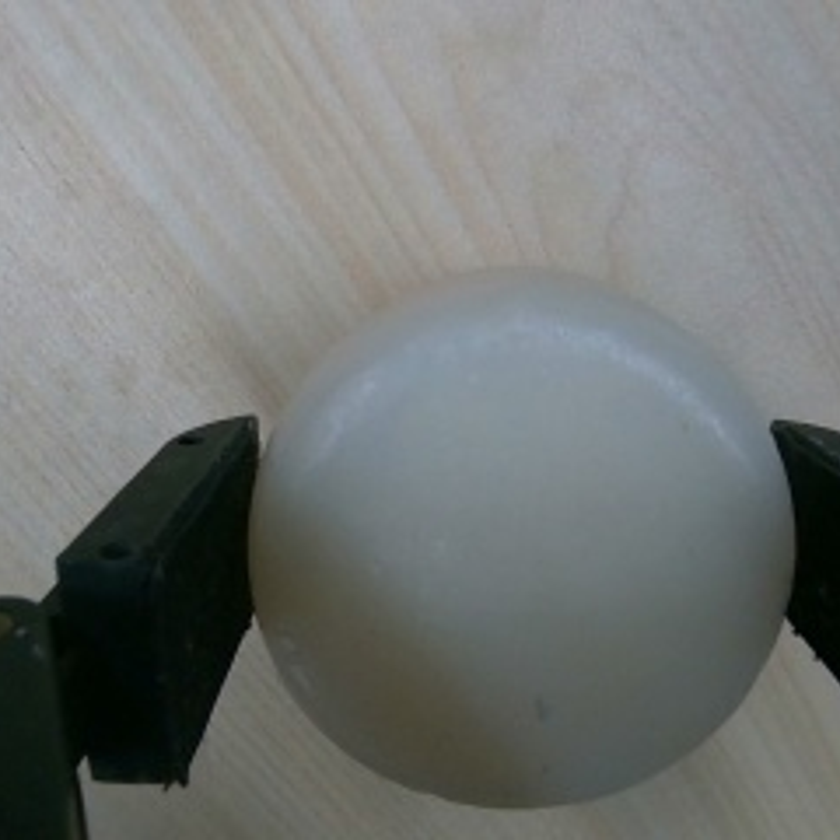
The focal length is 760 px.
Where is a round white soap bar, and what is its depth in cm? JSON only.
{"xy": [523, 533], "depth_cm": 7.6}
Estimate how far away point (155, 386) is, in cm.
12.3
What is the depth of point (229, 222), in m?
0.118
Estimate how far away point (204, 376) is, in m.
0.123
